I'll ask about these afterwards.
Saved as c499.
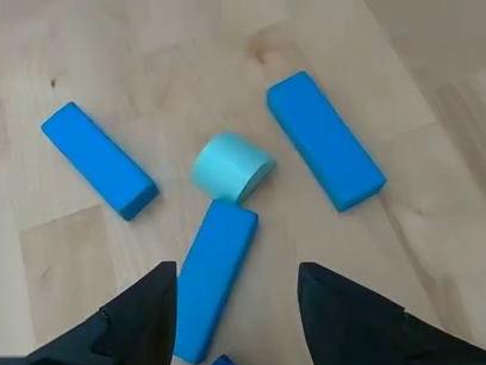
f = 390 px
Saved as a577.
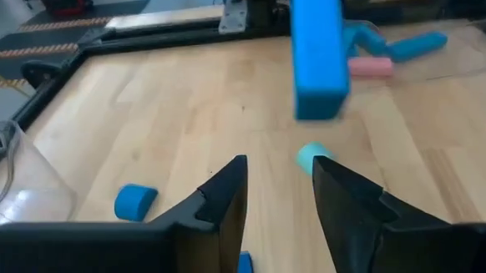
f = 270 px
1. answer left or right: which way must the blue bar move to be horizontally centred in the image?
Left
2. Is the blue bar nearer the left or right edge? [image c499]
Left
